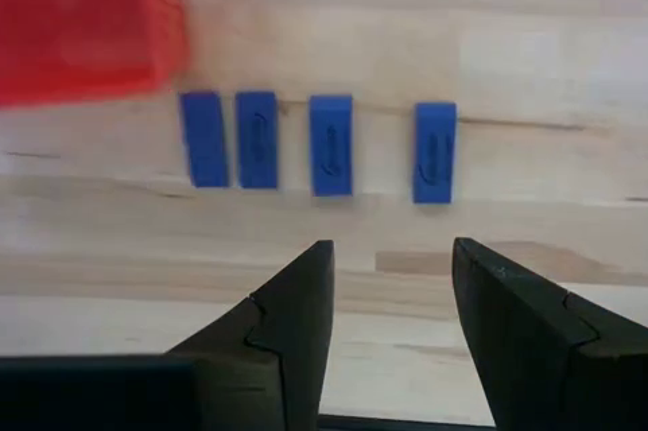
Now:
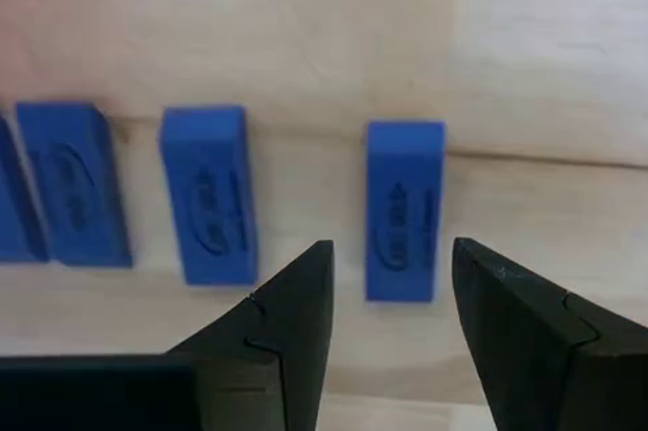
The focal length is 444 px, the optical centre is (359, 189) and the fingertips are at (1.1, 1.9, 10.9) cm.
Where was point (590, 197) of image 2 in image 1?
[533, 144]
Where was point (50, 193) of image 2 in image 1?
[245, 144]
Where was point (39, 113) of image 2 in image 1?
[248, 98]
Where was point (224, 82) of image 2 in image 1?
[341, 82]
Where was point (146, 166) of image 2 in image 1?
[295, 128]
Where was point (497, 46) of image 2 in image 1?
[481, 64]
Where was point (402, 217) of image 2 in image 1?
[434, 153]
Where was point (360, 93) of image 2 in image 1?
[412, 88]
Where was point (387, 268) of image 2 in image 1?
[426, 183]
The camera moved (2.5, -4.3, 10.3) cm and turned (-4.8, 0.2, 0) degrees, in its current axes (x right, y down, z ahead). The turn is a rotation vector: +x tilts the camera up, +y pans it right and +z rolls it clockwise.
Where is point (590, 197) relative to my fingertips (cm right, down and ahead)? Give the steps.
Same point in image 1: (533, 144)
Lens distortion: small
With the camera's turn undone = (533, 144) rotated by (4.8, -0.2, 0) degrees = (533, 106)
Disparity in y = 106 - 197 = -91 px
Pixels from centre = 106 - 189 = -83 px
Depth = (focal length · move down - pixels from centre · move ahead) / disparity = (444 · (-4.3) - (-83) · 10.3) / (-91) = (-1909.2 - (-854.9)) / (-91) = -1054.3 / (-91) = 11.6 cm
Right of the camera = (x - centre x) · depth / focal length = (590 - 359) · 11.6 / 444 = 6.0 cm
Down from the camera = (y - centre y) · depth / focal length = (197 - 189) · 11.6 / 444 = 0.2 cm
From the fingertips = (right, down, depth) - fingertips = (6.0, 0.2, 11.6) - (1.1, 1.9, 10.9) = (4.9, -1.7, 0.7) cm
Is that point where the fingertips would close? no
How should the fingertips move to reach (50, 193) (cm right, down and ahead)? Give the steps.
Same point in image 1: (245, 144)
Lens distortion: small
With the camera's turn undone = (245, 144) rotated by (4.8, -0.2, 0) degrees = (242, 106)
Disparity in x = 242 - 50 = 192 px
Pixels from centre = 242 - 359 = -117 px
Depth = (focal length · move right - pixels from centre · move ahead) / disparity = (444 · 2.5 - (-117) · 10.3) / 192 = (1110 - (-1205.1)) / 192 = 2315.1 / 192 = 12.1 cm
Right of the camera = (x - centre x) · depth / focal length = (50 - 359) · 12.1 / 444 = -8.4 cm
Down from the camera = (y - centre y) · depth / focal length = (193 - 189) · 12.1 / 444 = 0.1 cm
From the fingertips = (right, down, depth) - fingertips = (-8.4, 0.1, 12.1) - (1.1, 1.9, 10.9) = (-9.5, -1.8, 1.2) cm
Is that point where the fingertips would close? no
